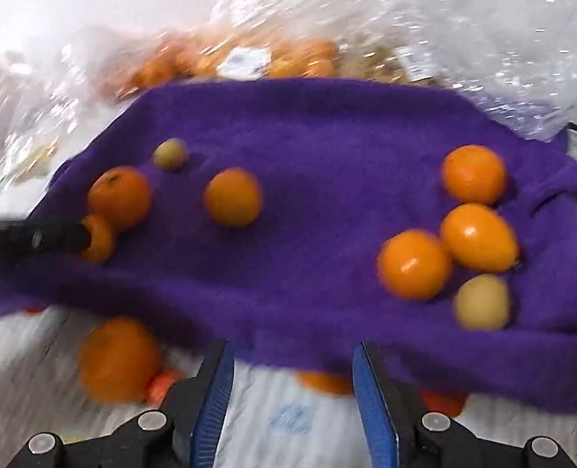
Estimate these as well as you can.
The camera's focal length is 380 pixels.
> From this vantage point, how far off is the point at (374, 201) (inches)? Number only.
8.7
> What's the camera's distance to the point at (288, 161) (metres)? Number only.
0.261
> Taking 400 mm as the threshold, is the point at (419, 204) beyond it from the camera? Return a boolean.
false
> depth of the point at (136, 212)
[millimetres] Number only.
222
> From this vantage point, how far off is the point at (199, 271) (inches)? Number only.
8.0
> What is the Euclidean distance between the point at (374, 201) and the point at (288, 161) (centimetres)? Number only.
7.3
